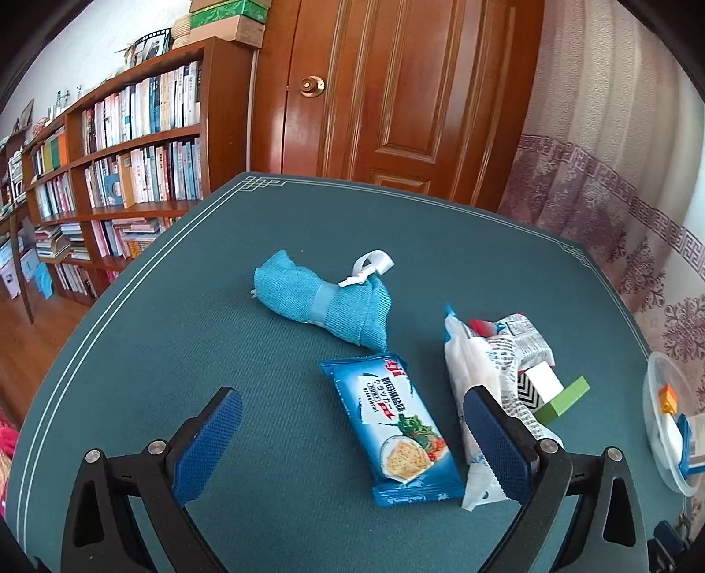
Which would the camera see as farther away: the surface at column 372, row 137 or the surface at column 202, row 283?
surface at column 372, row 137
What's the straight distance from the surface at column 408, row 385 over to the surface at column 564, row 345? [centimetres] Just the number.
20.8
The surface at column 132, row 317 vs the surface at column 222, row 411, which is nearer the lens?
surface at column 222, row 411
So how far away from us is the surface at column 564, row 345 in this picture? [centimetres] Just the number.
22.9
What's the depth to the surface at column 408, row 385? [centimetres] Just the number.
16.0
